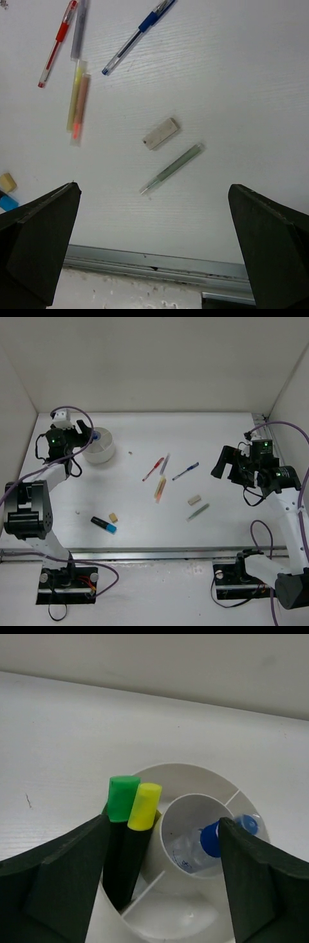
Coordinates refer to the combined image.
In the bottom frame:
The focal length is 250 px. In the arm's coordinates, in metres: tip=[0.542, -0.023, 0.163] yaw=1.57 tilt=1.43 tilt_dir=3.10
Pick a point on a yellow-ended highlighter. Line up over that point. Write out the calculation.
Yellow-ended highlighter: pixel (141, 830)
Where the gripper would land: (148, 844)
Offset right in the picture ≈ -0.007 m
Offset up in the picture ≈ 0.007 m
Picture right, in the arm's axes = (cos(yaw), sin(yaw)) = (cos(1.57), sin(1.57)) = (0.001, 1.000)
Picture up, in the arm's axes = (-sin(yaw), cos(yaw)) = (-1.000, 0.001)
Move = offset right · picture right + offset up · picture up = -0.007 · (0.001, 1.000) + 0.007 · (-1.000, 0.001) = (-0.007, -0.007) m
Goal = tip + move = (0.542, -0.023) + (-0.007, -0.007) = (0.535, -0.030) m
Distance to move = √((-0.007)² + (-0.007)²) = 0.010 m
Lined up to begin with (within 0.02 m)? 0.010 < 0.02, so yes
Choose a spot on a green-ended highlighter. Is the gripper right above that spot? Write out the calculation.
Green-ended highlighter: pixel (121, 828)
Where the gripper would land: (148, 844)
Offset right in the picture ≈ -0.020 m
Offset up in the picture ≈ 0.010 m
Picture right, in the arm's axes = (cos(yaw), sin(yaw)) = (cos(1.57), sin(1.57)) = (0.001, 1.000)
Picture up, in the arm's axes = (-sin(yaw), cos(yaw)) = (-1.000, 0.001)
Move = offset right · picture right + offset up · picture up = -0.020 · (0.001, 1.000) + 0.010 · (-1.000, 0.001) = (-0.010, -0.020) m
Goal = tip + move = (0.542, -0.023) + (-0.010, -0.020) = (0.532, -0.043) m
Distance to move = √((-0.010)² + (-0.020)²) = 0.022 m
Lined up (within 0.02 m)? 0.022 ≥ 0.02, so no
